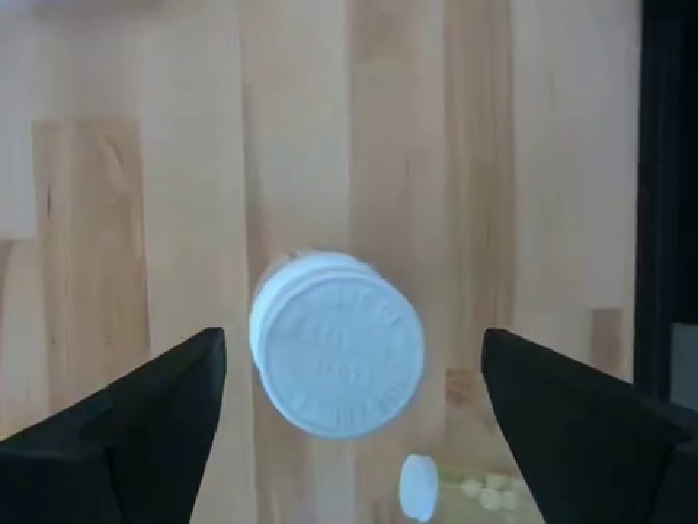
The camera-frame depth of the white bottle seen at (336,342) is 0.13 m.
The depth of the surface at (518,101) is 0.23 m.
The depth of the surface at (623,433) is 0.07 m.
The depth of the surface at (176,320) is 0.21 m.
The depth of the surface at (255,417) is 0.22 m.
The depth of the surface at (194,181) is 0.20 m.
